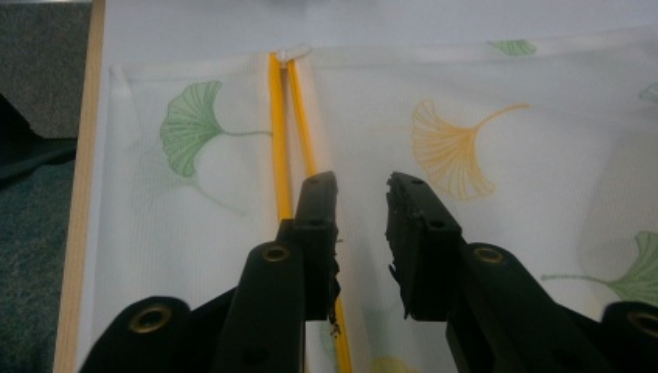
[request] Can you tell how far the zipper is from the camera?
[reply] 177 mm
